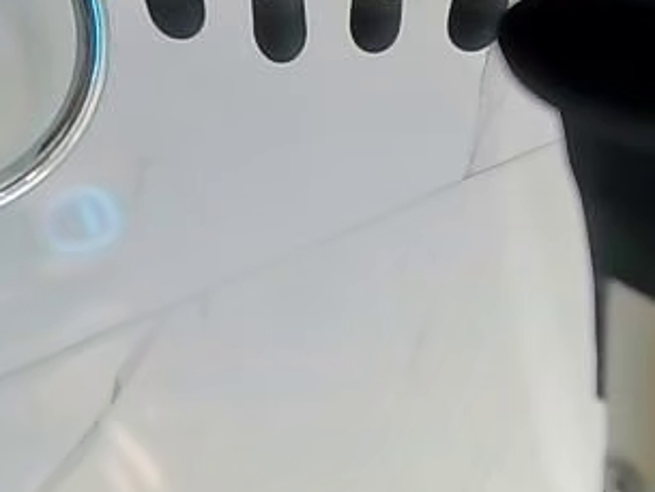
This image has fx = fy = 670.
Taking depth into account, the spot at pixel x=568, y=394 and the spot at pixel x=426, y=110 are 0.42 m apart.
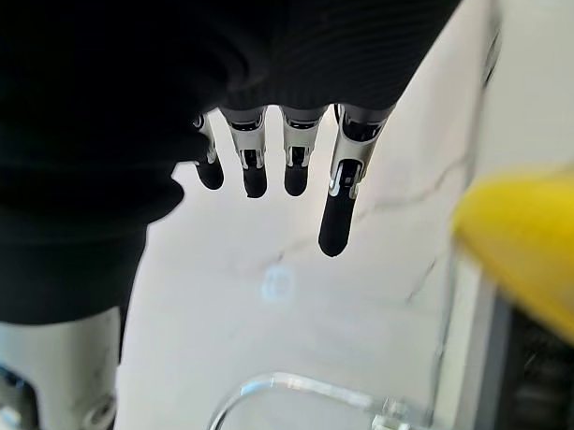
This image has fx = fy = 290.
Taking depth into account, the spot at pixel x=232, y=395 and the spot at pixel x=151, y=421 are 0.17 m apart.
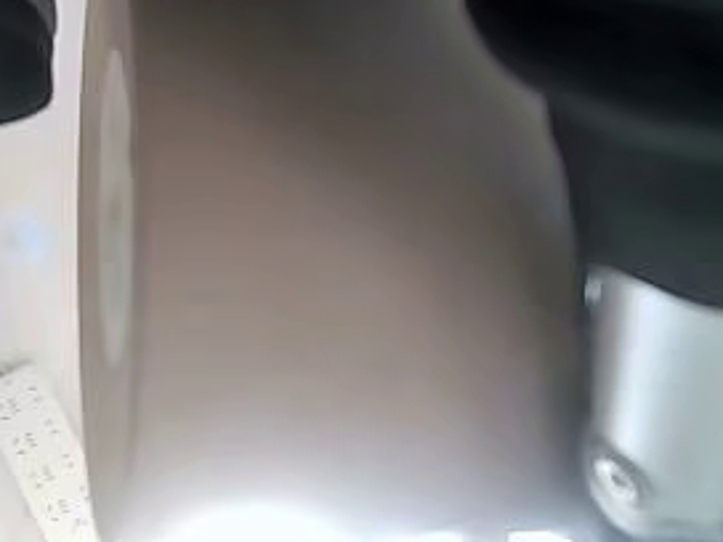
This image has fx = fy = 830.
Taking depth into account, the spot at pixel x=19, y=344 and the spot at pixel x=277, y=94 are 0.81 m apart.
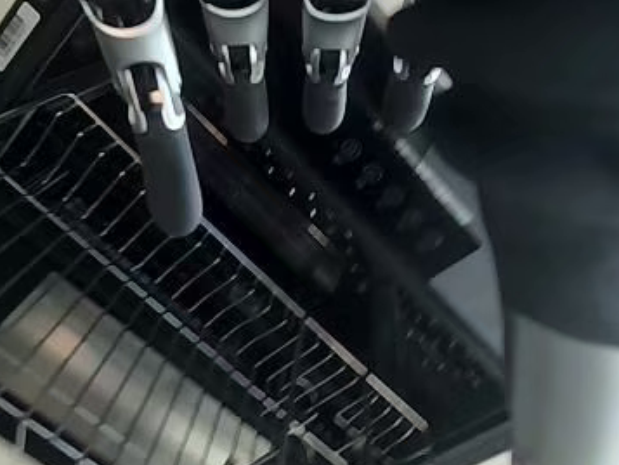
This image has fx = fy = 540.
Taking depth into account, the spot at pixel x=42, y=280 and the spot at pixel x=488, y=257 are 0.37 m apart.
